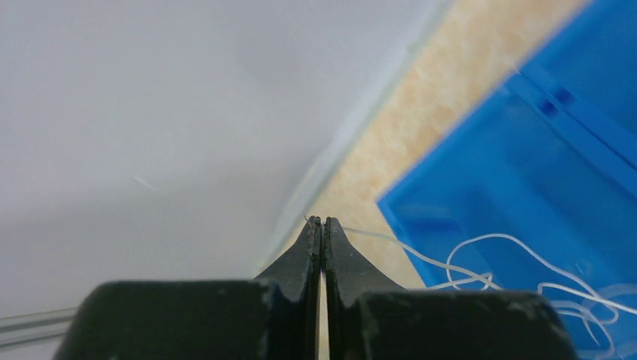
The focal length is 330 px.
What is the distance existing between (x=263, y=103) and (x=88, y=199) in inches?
9.13

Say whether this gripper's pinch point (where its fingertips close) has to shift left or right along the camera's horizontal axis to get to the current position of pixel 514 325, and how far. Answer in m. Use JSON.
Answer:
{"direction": "right", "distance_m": 0.019}

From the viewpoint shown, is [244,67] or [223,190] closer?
[244,67]

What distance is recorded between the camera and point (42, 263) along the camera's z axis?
0.40 metres

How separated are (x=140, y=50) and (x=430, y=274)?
31.9 cm

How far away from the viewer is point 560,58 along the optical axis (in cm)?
21.0

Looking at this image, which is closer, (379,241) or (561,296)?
(561,296)

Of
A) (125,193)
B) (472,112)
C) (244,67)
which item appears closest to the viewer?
(472,112)

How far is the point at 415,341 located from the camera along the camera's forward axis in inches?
1.22

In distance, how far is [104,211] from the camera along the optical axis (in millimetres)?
394

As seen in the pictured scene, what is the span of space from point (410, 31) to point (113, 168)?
1.299ft

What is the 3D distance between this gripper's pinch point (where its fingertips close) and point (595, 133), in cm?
17.1

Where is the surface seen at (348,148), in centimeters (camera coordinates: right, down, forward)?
(3.6, -4.6, 48.5)

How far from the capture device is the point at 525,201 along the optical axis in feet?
1.00

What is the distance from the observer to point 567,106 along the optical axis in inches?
7.85

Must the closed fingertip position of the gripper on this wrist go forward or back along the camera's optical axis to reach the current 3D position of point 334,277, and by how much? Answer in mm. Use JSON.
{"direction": "back", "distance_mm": 67}

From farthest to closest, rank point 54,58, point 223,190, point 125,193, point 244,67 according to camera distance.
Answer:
point 223,190
point 125,193
point 244,67
point 54,58

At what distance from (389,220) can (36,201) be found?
370 millimetres

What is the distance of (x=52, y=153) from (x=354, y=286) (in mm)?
370

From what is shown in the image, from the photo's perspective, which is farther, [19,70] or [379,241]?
[379,241]

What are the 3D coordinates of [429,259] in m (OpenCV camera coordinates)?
(0.088, 0.066, 0.270)

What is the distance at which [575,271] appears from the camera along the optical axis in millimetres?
275

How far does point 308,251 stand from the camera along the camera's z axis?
0.10 meters

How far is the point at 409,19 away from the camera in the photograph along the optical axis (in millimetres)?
410

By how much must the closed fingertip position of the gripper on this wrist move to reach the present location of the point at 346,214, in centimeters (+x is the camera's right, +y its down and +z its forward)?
(3.3, 3.1, 32.5)

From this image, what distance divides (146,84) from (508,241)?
1.266ft

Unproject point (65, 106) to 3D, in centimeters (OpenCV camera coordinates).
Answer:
(-23.7, -6.7, 29.5)
